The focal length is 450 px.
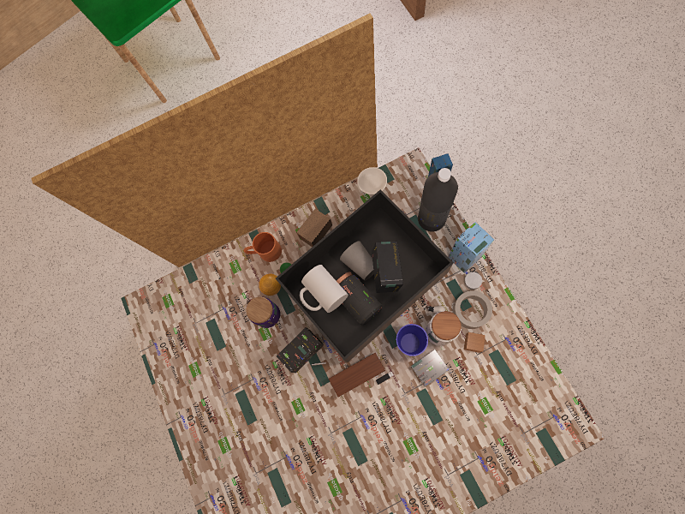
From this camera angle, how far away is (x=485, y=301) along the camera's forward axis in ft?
4.18

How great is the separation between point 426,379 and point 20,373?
77.22 inches

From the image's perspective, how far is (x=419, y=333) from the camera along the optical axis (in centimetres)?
126.7

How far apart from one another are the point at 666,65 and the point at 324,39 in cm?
194.8

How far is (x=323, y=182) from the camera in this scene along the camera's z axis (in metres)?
2.11

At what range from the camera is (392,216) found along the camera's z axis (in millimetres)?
1386

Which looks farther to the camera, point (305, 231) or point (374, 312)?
point (305, 231)

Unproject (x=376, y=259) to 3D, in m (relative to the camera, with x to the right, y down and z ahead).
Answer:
(0.094, 0.006, 1.256)

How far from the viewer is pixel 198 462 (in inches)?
49.97

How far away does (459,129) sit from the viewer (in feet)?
7.42

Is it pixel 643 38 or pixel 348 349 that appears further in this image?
pixel 643 38

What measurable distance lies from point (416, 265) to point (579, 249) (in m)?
1.09

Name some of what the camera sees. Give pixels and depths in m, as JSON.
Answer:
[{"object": "bottle", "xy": [437, 200], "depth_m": 1.168}, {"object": "ball", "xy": [269, 284], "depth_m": 1.325}, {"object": "box", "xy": [300, 350], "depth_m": 1.250}]

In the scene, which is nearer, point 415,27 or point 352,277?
point 352,277

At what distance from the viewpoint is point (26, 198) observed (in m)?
2.37

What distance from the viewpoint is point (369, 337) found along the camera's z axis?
3.948 feet

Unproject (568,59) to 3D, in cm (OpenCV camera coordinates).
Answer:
(116.6, -101.6, 231.4)

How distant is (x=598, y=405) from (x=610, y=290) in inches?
19.51
